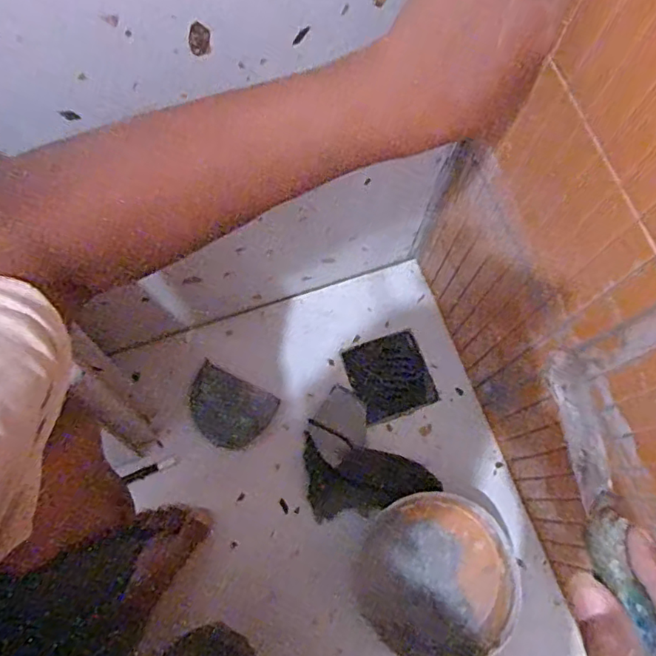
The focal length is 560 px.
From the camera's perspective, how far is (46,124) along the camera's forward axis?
36.2 cm

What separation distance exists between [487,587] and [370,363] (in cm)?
32.7

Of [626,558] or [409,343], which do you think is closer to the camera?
[626,558]

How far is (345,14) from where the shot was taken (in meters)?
0.37

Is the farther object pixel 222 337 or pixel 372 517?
pixel 222 337

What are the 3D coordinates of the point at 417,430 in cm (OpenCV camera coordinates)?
(12.4, 14.2, 76.5)

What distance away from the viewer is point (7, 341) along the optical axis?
237mm

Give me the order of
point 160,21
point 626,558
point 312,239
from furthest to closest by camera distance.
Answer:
point 312,239, point 160,21, point 626,558

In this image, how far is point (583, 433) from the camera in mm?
290

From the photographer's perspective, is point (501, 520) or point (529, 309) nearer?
point (529, 309)

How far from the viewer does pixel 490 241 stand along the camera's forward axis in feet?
1.95

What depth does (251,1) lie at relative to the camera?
33.6 cm

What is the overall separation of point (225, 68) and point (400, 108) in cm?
14.9

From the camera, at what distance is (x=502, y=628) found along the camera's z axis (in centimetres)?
66.5

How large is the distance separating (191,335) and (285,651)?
42.7cm

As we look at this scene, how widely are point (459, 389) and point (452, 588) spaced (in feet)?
0.86

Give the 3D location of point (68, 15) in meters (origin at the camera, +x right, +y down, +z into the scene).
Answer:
(-0.137, -0.165, 0.305)

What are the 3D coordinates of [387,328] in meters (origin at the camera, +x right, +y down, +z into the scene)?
(0.087, 0.001, 0.821)

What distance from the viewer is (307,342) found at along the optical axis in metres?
0.80

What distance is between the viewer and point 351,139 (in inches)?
11.24

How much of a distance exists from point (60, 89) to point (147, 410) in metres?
0.48

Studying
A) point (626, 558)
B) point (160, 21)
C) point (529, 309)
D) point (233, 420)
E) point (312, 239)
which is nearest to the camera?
point (626, 558)

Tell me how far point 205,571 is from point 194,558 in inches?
0.85
